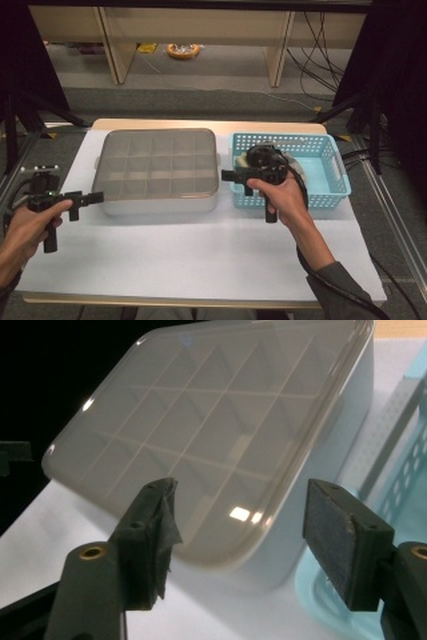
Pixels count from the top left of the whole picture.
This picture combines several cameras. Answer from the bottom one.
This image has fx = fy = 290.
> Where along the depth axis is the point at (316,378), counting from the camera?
24.7 centimetres
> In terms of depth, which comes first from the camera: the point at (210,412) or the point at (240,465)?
the point at (240,465)
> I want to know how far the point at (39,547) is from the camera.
39.7 centimetres
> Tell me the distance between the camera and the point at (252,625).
21.5 centimetres
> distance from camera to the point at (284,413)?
24.2 centimetres
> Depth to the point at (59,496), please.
44.1 centimetres
